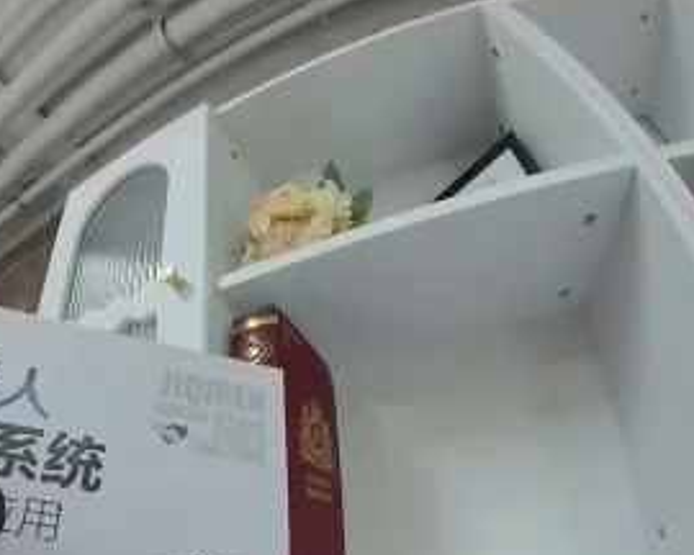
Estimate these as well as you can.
Let me know the depth of the point at (358,409). (Unit: centimeters)
48.5
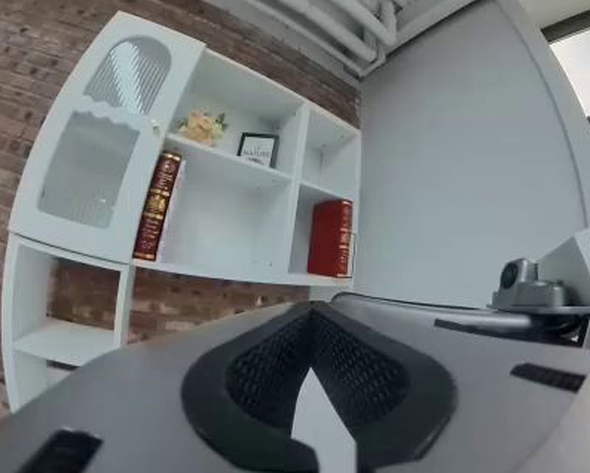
Let me know the depth of the point at (254,186). (Unit: centimeters)
79.1
